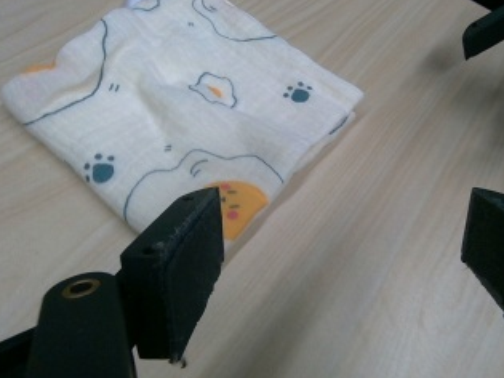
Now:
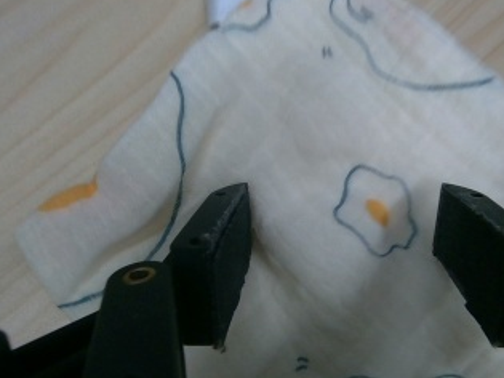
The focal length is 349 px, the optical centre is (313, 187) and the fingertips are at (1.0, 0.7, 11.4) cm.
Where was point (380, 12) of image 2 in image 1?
[219, 7]
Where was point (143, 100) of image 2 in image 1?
[83, 26]
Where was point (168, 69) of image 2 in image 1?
[99, 16]
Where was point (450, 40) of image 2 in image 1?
[256, 20]
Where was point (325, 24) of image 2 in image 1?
[190, 11]
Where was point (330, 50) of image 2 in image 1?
[193, 23]
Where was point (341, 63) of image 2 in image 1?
[199, 29]
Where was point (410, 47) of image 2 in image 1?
[235, 23]
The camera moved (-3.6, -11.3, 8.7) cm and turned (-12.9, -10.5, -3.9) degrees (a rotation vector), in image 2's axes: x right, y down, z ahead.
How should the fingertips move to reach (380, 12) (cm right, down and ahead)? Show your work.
In image 1: (219, 7)
Lens distortion: small
With the camera's turn undone = (219, 7) rotated by (12.9, 10.5, 3.9) degrees = (293, -104)
Shift in y = -104 - 12 = -116 px
Pixels from centre = -104 - 187 = -291 px
Depth = (focal length · move down - pixels from centre · move ahead) / shift = (349 · (-11.3) - (-291) · 8.7) / (-116) = (-3943.7 - (-2531.7)) / (-116) = -1412 / (-116) = 12.2 cm
Right of the camera = (x - centre x) · depth / focal length = (380 - 313) · 12.2 / 349 = 2.3 cm
Down from the camera = (y - centre y) · depth / focal length = (12 - 187) · 12.2 / 349 = -6.1 cm
Offset = (right, down, depth) - fingertips = (2.3, -6.1, 12.2) - (1.0, 0.7, 11.4) = (1.3, -6.8, 0.8) cm
Would closing now pinch that exact spot? no
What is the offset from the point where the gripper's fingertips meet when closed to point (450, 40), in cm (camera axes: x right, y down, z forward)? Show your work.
In image 1: (256, 20)
Lens distortion: small
With the camera's turn undone = (256, 20) rotated by (12.9, 10.5, 3.9) degrees = (333, -90)
Shift in y = -90 - 40 = -130 px
Pixels from centre = -90 - 187 = -277 px
Depth = (focal length · move down - pixels from centre · move ahead) / shift = (349 · (-11.3) - (-277) · 8.7) / (-130) = (-3943.7 - (-2409.9)) / (-130) = -1533.8 / (-130) = 11.8 cm
Right of the camera = (x - centre x) · depth / focal length = (450 - 313) · 11.8 / 349 = 4.6 cm
Down from the camera = (y - centre y) · depth / focal length = (40 - 187) · 11.8 / 349 = -5.0 cm
Offset = (right, down, depth) - fingertips = (4.6, -5.0, 11.8) - (1.0, 0.7, 11.4) = (3.6, -5.7, 0.4) cm
Would closing now pinch that exact spot? no
